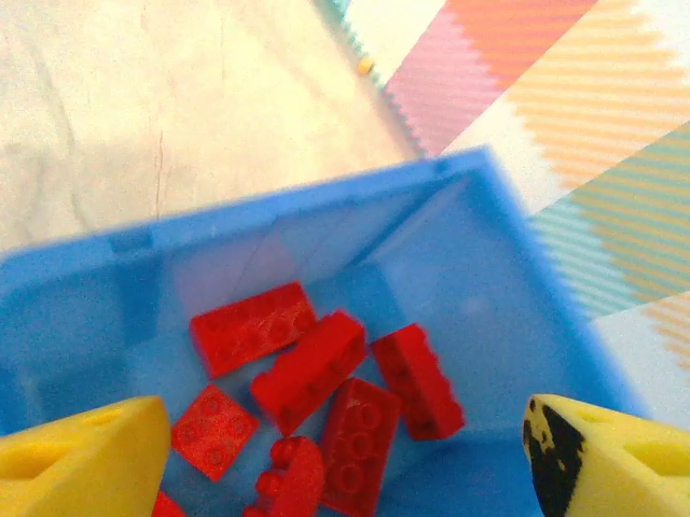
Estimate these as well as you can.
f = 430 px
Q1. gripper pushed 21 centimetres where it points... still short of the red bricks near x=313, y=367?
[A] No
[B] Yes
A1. [A] No

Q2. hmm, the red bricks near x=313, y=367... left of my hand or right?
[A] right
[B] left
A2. [B] left

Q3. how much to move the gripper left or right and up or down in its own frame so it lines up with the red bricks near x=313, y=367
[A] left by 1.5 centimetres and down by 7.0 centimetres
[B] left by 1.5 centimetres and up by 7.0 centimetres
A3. [A] left by 1.5 centimetres and down by 7.0 centimetres

